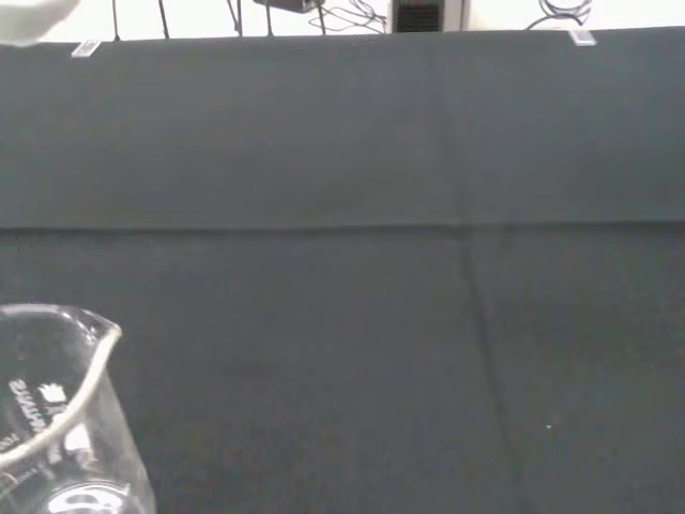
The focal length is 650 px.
- Please tell me the depth of the surface at (39, 369) as seen from the camera. Measure in inches.
- approx. 9 in
- Which one is less deep in the scene, the surface at (568, 127) or the surface at (141, 314)?
- the surface at (141, 314)
- distance the black cloth located at (375, 301) and the surface at (103, 439)
Measure in inches.
- approx. 7 in
- Please tell me the depth of the black cloth located at (375, 301) as seen from the camera. Measure in inches.
- approx. 14 in
- Estimate the distance from the camera to the surface at (583, 242). Measure in inches.
- approx. 16 in
- So which is further, the surface at (242, 150) or the surface at (103, 439)?
- the surface at (242, 150)
- Measure how far the surface at (242, 150) and the surface at (593, 492) are from each other. Measure in inches.
- approx. 13 in
